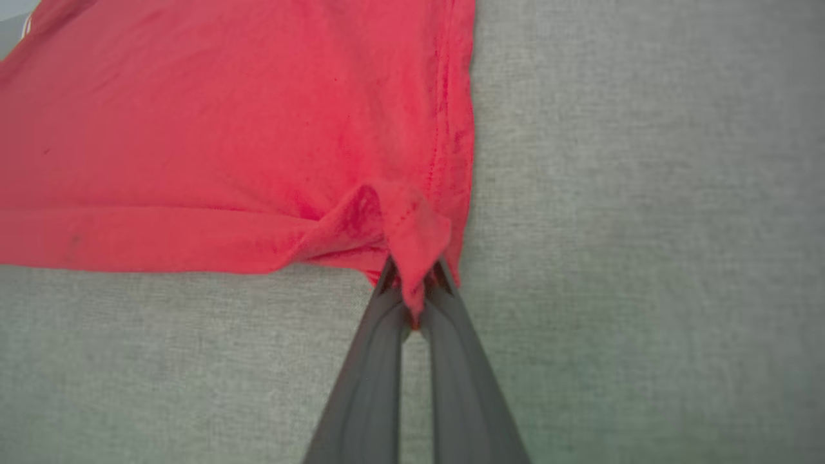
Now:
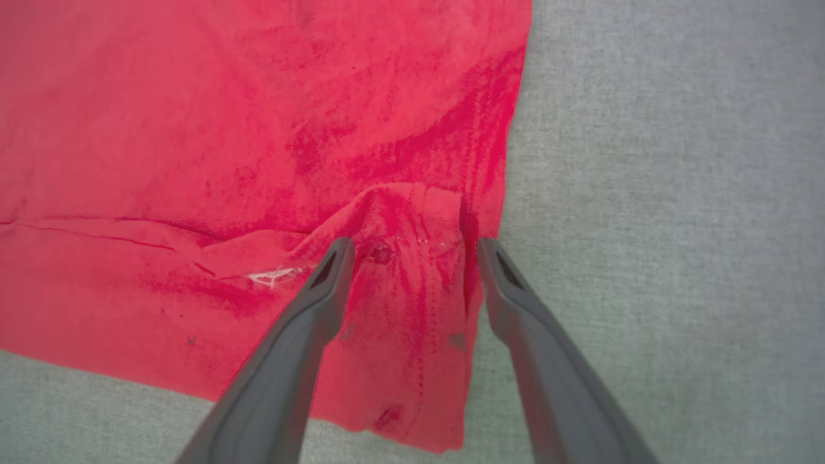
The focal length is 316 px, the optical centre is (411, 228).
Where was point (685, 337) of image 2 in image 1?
[725, 305]
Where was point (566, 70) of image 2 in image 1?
[558, 60]
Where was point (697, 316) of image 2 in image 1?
[734, 281]
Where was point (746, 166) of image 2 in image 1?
[756, 129]
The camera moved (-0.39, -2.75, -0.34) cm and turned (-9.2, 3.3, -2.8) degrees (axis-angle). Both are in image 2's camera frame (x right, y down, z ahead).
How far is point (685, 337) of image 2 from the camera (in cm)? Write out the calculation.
In image 1: (725, 305)
Lens distortion: too large to triangulate
Depth ≈ 11.7 cm
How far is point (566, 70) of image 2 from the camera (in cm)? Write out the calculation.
In image 1: (558, 60)
Lens distortion: small
With the camera's turn undone = (558, 60) rotated by (9.2, -3.3, 2.8) degrees = (560, 2)
Disparity in y = 2 - 70 = -68 px
Pixels from centre = 2 - 228 = -226 px
Depth = (focal length × move down - pixels from centre × move ahead) / disparity = (316 × (-2.75) - (-226) × (-0.34)) / (-68) = (-869 - 76.84) / (-68) = -945.84 / (-68) = 13.9 cm
